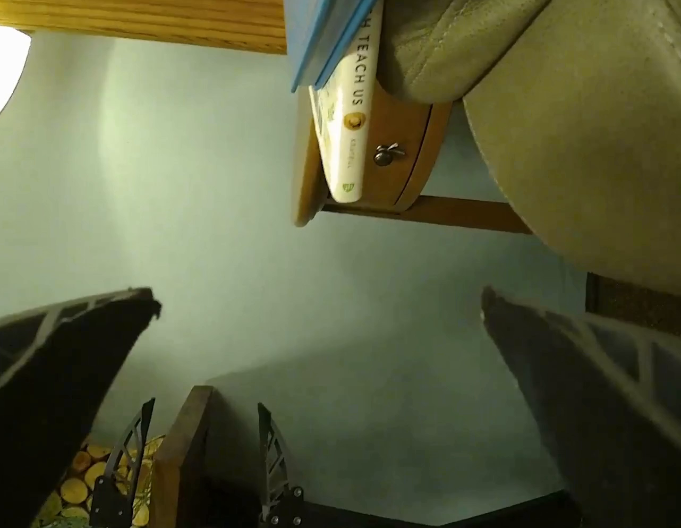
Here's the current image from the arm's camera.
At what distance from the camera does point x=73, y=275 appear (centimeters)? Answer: Somewhere near 91.5 centimeters.
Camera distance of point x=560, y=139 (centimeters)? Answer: Somewhere near 18.8 centimeters.
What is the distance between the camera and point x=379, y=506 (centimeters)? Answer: The camera is 98.4 centimeters from point x=379, y=506.
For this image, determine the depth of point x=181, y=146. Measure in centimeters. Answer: Point x=181, y=146 sits about 94.8 centimeters away.
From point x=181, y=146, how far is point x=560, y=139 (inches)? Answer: approx 34.2 inches
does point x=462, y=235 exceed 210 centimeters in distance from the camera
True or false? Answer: False.
